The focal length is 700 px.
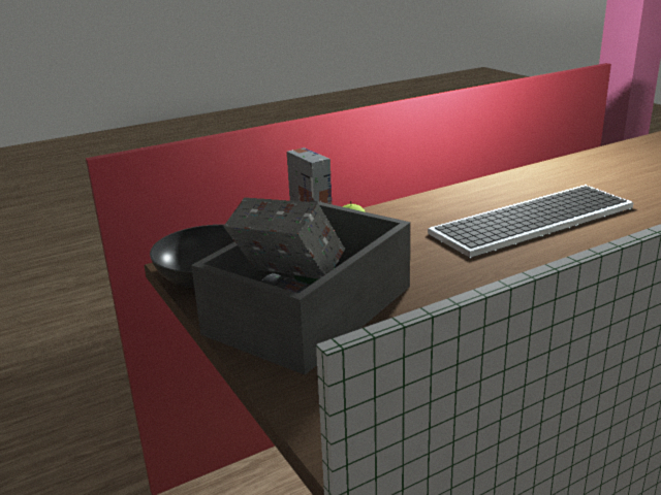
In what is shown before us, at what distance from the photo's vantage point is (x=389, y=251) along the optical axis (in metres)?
1.096

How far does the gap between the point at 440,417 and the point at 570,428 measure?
0.246m

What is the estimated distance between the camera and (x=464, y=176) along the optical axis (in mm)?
2078

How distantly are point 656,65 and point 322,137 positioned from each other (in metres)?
1.488

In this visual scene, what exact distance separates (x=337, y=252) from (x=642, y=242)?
41.1 centimetres

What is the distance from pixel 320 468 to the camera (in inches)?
31.45

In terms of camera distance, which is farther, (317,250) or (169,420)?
(169,420)

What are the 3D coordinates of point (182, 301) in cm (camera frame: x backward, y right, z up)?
(-116.8, -24.9, -9.1)

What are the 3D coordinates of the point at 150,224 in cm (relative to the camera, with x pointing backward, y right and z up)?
(-162.4, -42.1, 5.4)

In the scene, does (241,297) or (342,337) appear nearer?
(342,337)

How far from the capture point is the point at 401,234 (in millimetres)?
1116

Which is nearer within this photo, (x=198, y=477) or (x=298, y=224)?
(x=298, y=224)

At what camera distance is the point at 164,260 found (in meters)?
1.248

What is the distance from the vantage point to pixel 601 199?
1465mm

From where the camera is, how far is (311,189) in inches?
48.81

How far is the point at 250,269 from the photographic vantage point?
1118 millimetres

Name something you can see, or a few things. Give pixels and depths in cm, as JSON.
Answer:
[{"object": "box", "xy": [285, 236], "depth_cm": 96.7}, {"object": "keyboard", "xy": [528, 220], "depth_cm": 138.5}]

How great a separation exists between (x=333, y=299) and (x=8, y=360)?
198.8 cm
